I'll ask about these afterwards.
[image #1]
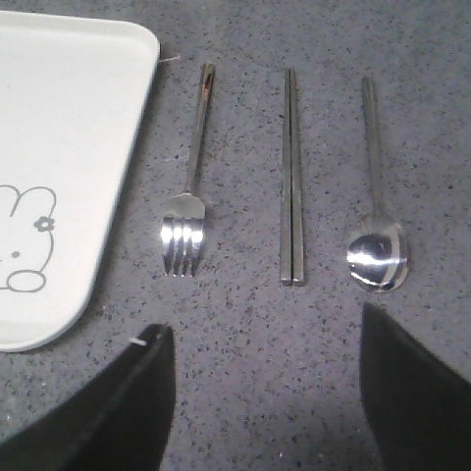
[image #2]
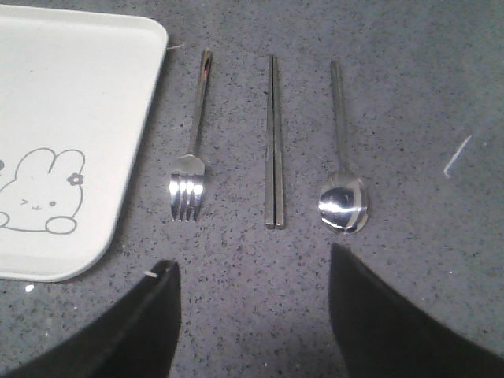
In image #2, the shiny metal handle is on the right.
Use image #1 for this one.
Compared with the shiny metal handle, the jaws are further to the left in the image.
